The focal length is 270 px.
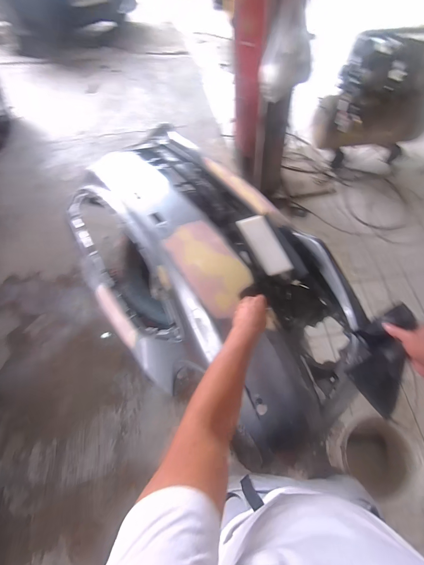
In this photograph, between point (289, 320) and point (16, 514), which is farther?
point (16, 514)

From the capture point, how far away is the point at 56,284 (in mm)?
2082

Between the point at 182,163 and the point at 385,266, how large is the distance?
1.551 metres

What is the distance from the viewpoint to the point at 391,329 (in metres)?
0.524

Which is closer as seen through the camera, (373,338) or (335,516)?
(335,516)

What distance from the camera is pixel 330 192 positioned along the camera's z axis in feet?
6.960

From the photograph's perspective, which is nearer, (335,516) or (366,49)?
(335,516)

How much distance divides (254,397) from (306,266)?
38.3 centimetres

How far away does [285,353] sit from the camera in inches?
26.61

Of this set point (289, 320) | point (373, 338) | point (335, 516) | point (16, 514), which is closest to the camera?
point (335, 516)

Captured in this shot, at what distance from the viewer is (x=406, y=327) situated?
502 mm

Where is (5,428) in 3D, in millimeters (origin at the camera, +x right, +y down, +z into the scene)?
(-1104, 785, 1596)

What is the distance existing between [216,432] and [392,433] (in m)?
1.323

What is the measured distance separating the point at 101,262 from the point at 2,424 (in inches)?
53.30

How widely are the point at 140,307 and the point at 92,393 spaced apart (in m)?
1.188

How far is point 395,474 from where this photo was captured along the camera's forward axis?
121.5cm

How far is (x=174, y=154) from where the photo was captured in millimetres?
1079

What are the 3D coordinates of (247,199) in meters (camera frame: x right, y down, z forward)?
(0.119, -0.272, 0.845)

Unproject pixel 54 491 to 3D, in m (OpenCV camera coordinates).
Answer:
(-0.748, 1.001, 1.406)

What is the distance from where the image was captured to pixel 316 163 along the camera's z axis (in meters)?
2.298

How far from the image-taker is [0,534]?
1.364 m

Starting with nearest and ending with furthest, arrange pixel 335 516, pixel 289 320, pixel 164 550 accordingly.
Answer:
1. pixel 164 550
2. pixel 335 516
3. pixel 289 320

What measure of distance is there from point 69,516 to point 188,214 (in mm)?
1523
